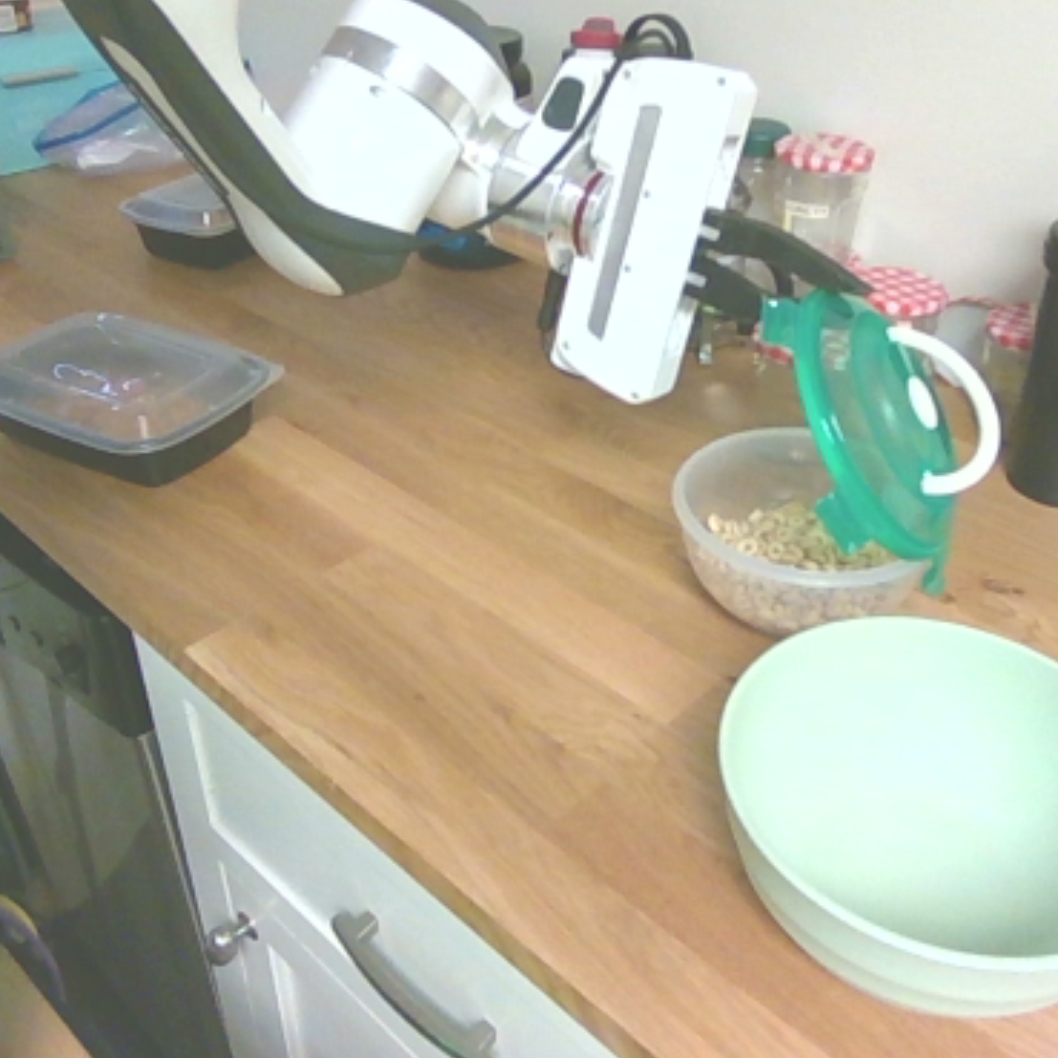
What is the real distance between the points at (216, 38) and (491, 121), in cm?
21.2
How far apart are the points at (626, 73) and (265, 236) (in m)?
0.217
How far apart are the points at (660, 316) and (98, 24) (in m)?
0.329
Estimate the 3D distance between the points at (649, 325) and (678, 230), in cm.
5.9
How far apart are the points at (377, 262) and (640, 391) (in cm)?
17.5
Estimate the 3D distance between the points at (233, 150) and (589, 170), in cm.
21.6
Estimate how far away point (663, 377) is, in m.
0.684
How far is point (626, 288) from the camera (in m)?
0.664
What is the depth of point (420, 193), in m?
0.622
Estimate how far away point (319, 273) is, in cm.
60.9
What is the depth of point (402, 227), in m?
0.621
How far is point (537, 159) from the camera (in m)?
0.650
